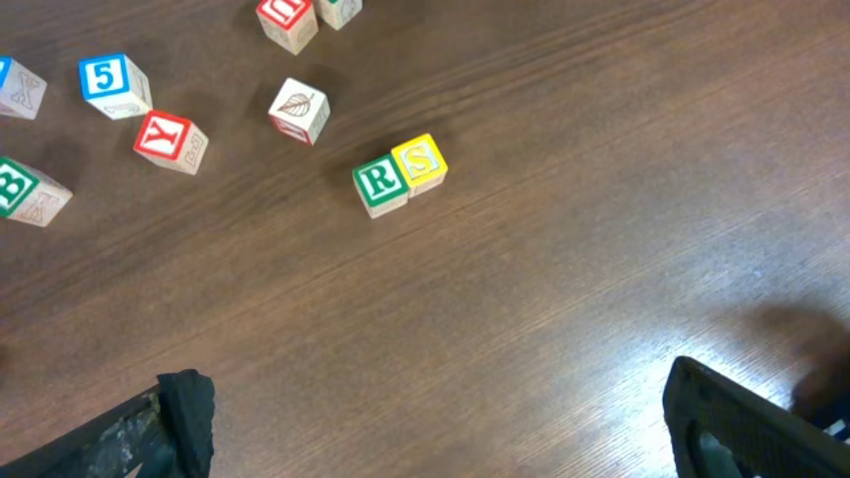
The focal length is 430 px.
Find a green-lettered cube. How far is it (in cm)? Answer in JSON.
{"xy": [379, 179], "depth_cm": 29.4}
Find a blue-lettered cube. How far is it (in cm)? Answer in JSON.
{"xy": [113, 80], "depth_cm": 29.0}
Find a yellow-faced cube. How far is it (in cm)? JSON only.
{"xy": [420, 161], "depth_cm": 29.8}
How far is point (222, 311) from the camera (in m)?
0.300
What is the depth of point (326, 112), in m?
0.320
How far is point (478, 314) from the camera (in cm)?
31.4
